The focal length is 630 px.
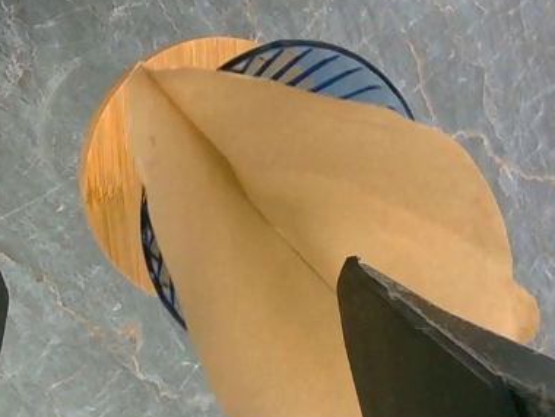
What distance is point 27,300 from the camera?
13.72 inches

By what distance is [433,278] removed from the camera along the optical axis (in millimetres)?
161

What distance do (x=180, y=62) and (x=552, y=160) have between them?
0.42 m

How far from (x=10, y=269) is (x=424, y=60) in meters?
0.31

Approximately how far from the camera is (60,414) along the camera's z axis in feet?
1.23

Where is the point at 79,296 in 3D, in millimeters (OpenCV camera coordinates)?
(-119, 53, 365)

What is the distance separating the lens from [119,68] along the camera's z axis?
34.8 cm

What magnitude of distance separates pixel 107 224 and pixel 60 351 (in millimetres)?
185

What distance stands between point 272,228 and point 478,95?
15.02 inches

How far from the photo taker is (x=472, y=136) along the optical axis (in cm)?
49.7

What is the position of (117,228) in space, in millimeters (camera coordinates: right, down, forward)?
(-57, 7, 217)

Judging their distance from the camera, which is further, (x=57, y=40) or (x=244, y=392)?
(x=57, y=40)

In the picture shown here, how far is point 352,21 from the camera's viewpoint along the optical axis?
0.42 metres

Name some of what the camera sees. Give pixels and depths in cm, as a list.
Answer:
- coffee filter (322,233): 15.1 cm

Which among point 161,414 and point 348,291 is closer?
point 348,291

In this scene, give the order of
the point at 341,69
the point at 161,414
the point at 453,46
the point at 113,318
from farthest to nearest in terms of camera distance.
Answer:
the point at 453,46, the point at 161,414, the point at 113,318, the point at 341,69

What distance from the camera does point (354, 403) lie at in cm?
16.7

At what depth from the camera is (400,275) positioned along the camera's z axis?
0.16 metres
